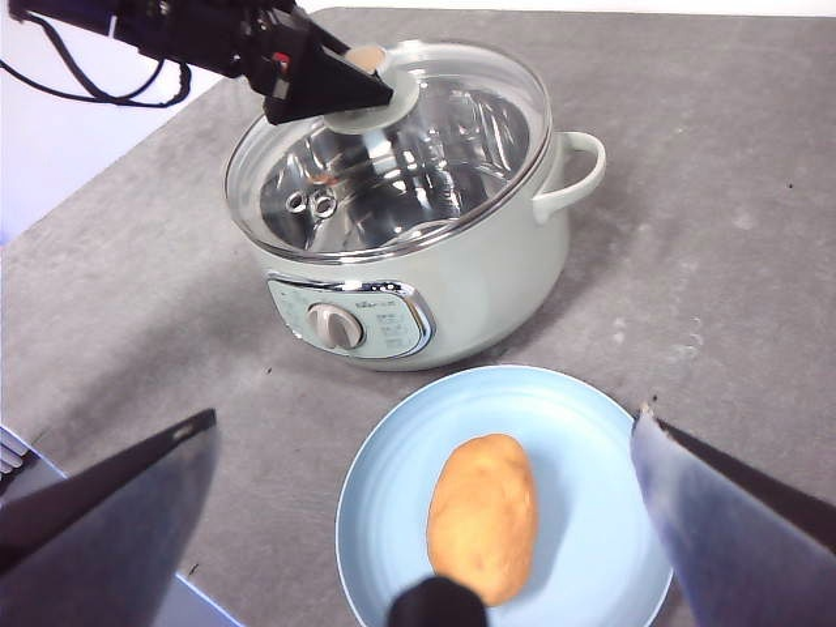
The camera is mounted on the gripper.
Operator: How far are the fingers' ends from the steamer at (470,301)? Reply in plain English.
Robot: About 26.0 cm straight-line.
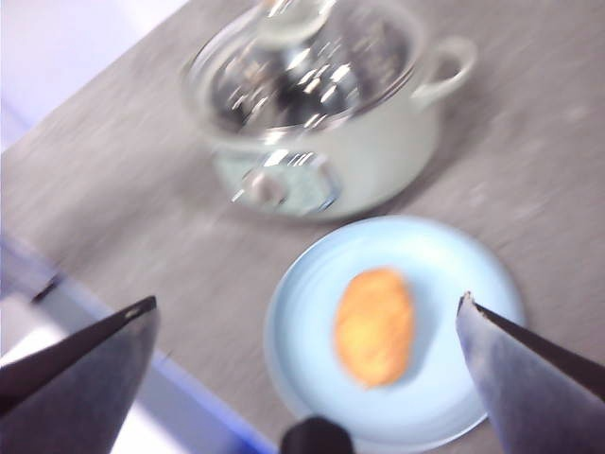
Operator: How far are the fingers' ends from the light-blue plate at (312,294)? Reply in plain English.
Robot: About 26.7 cm straight-line.
